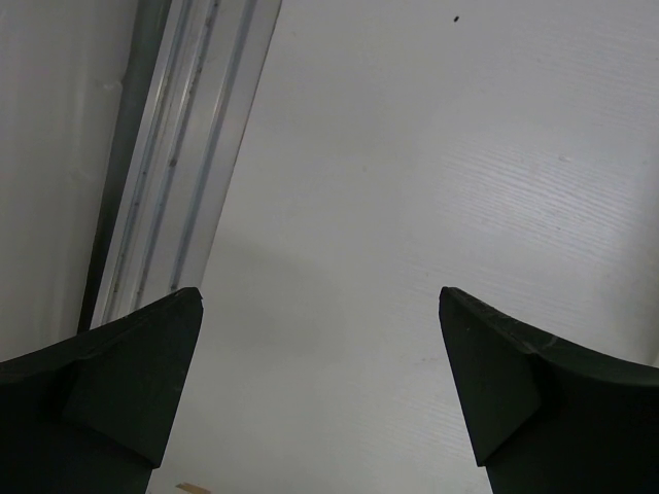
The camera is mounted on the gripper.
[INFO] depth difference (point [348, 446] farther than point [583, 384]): 28 cm
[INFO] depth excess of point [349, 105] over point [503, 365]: 22 cm
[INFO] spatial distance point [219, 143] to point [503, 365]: 30 cm
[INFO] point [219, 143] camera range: 34 cm
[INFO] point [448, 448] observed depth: 34 cm
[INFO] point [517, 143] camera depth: 31 cm
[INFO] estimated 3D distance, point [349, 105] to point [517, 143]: 13 cm
